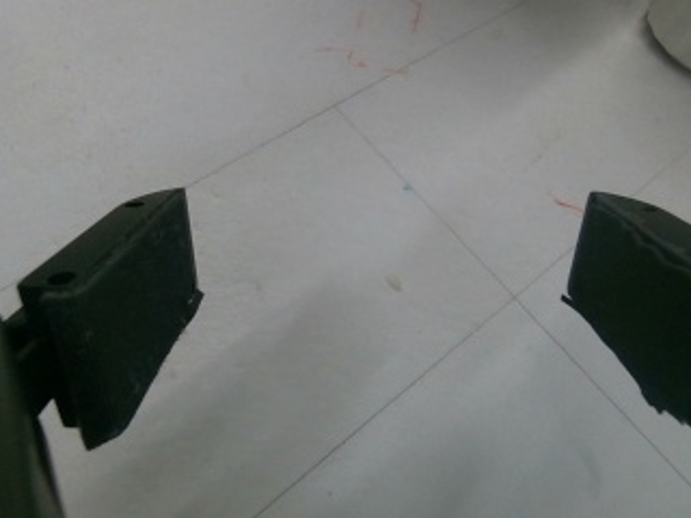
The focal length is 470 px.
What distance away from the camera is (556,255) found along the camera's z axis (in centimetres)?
15.1

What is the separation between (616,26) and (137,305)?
0.730 feet

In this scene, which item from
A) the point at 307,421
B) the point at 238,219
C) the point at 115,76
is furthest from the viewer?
the point at 115,76

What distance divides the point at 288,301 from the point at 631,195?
125mm

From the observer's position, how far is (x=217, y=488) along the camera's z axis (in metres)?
0.116

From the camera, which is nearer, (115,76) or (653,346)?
(653,346)

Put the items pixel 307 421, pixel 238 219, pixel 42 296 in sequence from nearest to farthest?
pixel 42 296
pixel 307 421
pixel 238 219

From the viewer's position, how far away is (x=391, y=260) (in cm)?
14.6

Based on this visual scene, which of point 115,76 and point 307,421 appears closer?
point 307,421

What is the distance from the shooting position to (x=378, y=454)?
12.2 centimetres

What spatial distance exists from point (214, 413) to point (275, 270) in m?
0.043

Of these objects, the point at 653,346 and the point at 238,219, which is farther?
the point at 238,219

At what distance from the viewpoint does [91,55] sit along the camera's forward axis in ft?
0.566

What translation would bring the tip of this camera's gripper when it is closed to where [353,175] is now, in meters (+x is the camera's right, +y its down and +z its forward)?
(-0.004, -0.023, 0.051)

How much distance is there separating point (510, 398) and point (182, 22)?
0.588 ft

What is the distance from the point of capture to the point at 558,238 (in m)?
0.154

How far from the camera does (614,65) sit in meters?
0.190

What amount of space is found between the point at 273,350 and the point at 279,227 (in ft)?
0.129

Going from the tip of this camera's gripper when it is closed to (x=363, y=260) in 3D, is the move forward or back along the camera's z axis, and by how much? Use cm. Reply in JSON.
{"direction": "forward", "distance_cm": 3.8}

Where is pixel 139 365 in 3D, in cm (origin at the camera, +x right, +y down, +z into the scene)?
(-3.5, 1.8, 7.9)

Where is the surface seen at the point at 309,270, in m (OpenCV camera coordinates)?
(-0.011, 0.004, 0.143)

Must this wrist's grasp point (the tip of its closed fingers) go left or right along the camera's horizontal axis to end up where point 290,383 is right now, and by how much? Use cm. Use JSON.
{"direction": "left", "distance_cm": 2.1}

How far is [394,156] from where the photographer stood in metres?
0.163

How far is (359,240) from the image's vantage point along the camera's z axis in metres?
0.148

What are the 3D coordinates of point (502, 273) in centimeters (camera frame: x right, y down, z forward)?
(4.9, 0.4, 14.7)

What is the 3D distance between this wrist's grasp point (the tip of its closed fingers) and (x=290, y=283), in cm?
4.2
